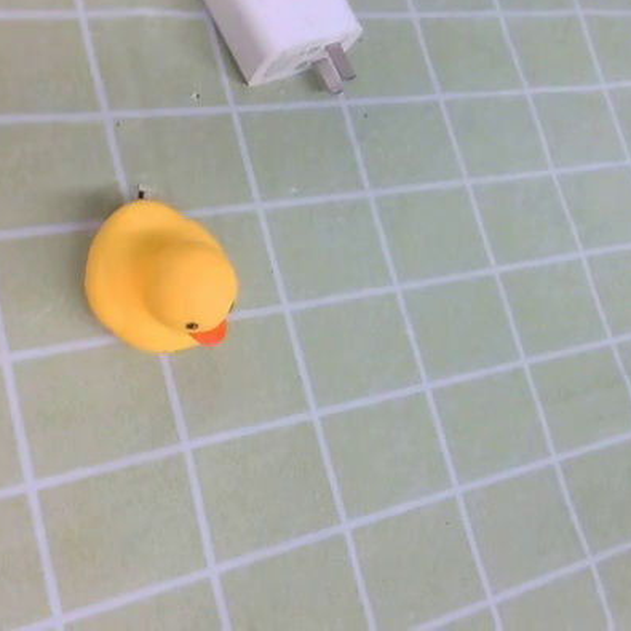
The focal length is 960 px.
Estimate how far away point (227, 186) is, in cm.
35.3
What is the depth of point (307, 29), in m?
0.358
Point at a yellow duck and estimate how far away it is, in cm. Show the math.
Pixel: (162, 283)
Edges: (93, 243), (225, 319)
Span in pixels = √((225 - 93)² + (319 - 243)²) = 152 px
Real span ≈ 5.0 cm
Distance = focal length × real span / span in pixels = 960 × 5.0 / 152 = 31.6 cm
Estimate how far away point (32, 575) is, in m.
0.282
